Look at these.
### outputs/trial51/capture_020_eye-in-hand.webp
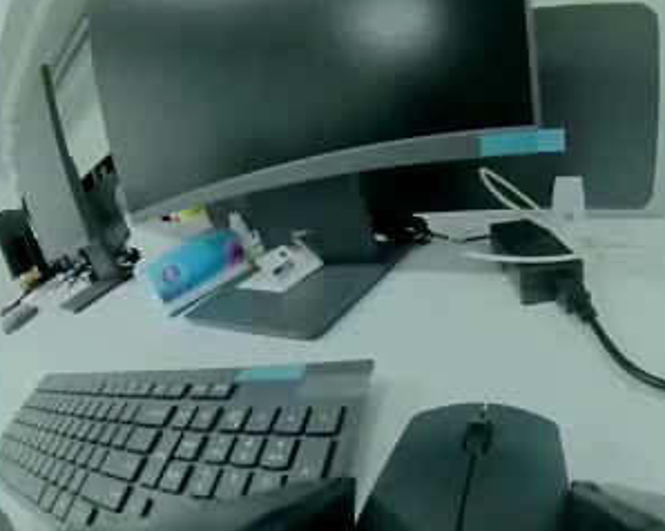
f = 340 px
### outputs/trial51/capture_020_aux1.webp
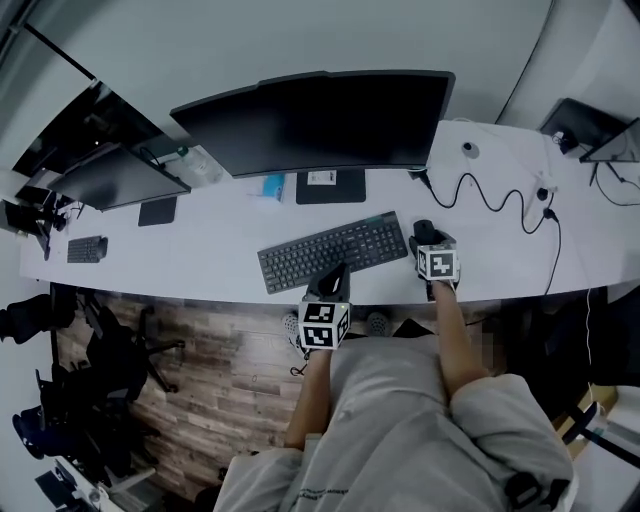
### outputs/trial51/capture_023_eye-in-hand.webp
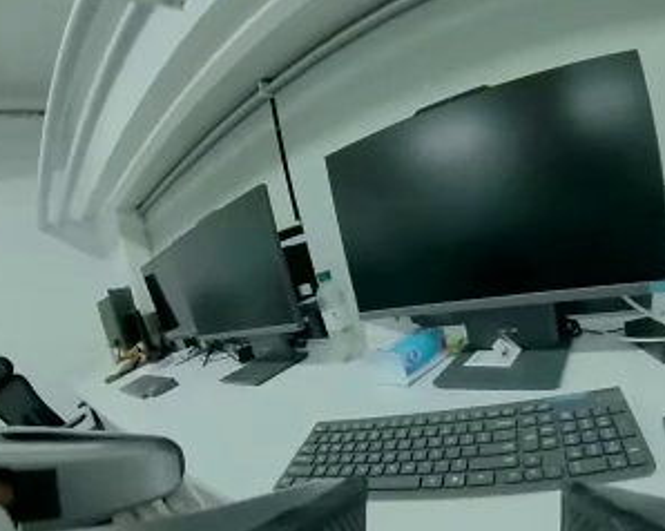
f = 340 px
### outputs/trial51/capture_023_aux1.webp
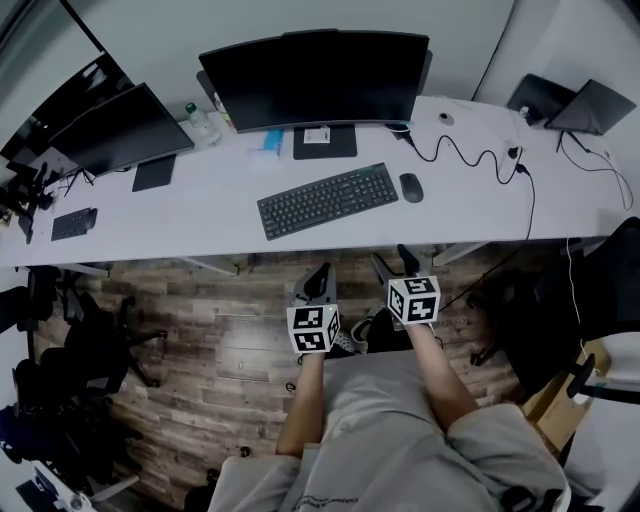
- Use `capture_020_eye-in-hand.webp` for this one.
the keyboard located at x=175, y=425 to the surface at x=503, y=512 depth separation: 0.142 m
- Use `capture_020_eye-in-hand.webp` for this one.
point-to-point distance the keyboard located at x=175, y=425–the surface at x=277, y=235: 0.274 m
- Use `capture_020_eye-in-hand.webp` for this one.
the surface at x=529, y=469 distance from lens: 0.071 m
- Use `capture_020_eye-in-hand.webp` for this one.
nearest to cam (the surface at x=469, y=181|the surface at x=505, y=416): the surface at x=505, y=416
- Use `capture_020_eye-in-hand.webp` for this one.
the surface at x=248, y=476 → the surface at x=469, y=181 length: 0.399 m
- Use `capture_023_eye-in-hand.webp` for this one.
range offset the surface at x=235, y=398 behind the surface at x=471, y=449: 0.513 m
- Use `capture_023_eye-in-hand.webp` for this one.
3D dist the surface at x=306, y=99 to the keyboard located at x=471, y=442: 1.352 m
